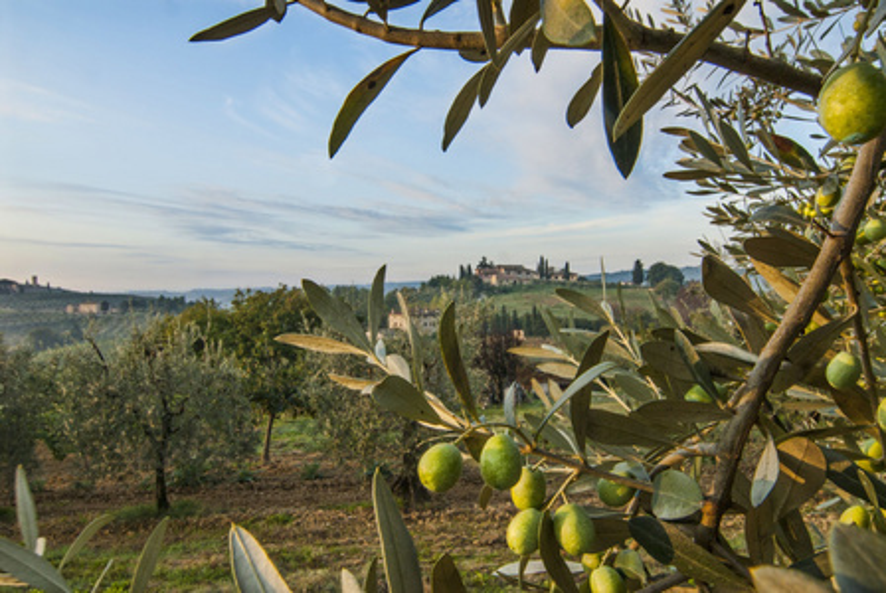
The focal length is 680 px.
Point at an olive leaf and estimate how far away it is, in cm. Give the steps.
Pixel: (620, 97)
Edges: (608, 16), (625, 178)
Size in the image = √((625 − 608)² + (178 − 16)²) = 163 px
Actual size ≈ 6.5 cm
Distance = focal length × actual size ÷ size in the image = 680 × 6.5 ÷ 163 = 27.1 cm
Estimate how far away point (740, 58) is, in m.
0.274
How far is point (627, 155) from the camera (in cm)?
27.2
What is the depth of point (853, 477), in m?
0.277
